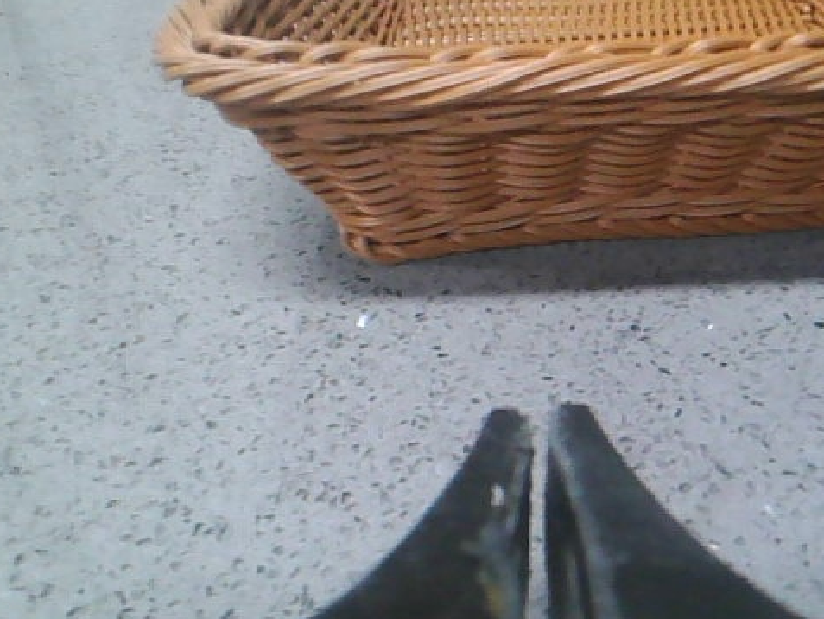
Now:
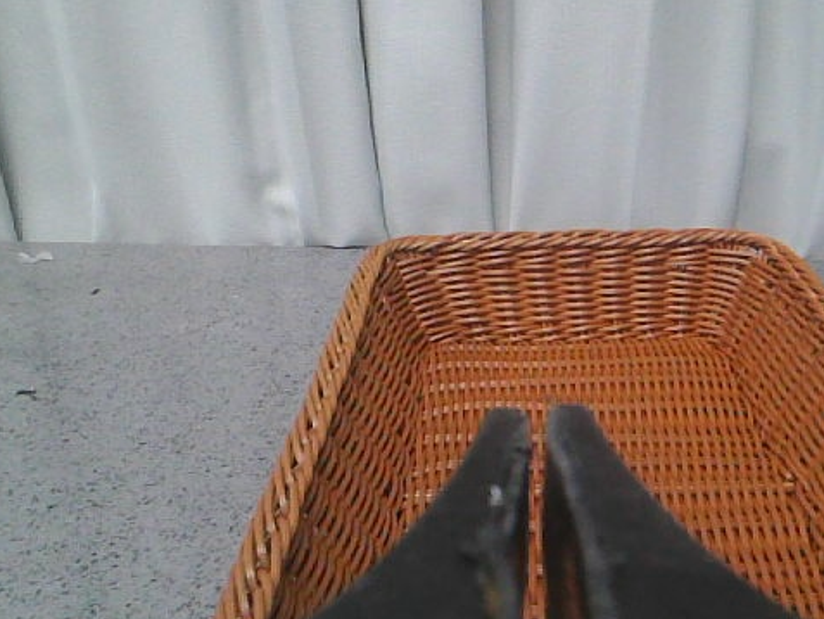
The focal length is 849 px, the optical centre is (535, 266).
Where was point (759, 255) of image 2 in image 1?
out of view
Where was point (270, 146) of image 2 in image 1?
out of view
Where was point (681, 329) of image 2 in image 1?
out of view
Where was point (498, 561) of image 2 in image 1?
on the gripper
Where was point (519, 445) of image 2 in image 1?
on the gripper
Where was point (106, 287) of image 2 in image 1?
out of view
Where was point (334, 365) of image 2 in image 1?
out of view
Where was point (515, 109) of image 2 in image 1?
out of view
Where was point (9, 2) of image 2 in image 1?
out of view
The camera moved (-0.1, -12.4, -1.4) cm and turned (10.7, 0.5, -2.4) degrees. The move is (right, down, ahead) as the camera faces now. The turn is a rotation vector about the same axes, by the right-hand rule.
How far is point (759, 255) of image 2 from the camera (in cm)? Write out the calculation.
In image 1: out of view, so can't triangulate
Estimated depth ≈ 48.1 cm
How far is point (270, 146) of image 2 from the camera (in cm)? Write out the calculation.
In image 1: out of view, so can't triangulate
Estimated depth ≈ 61.0 cm
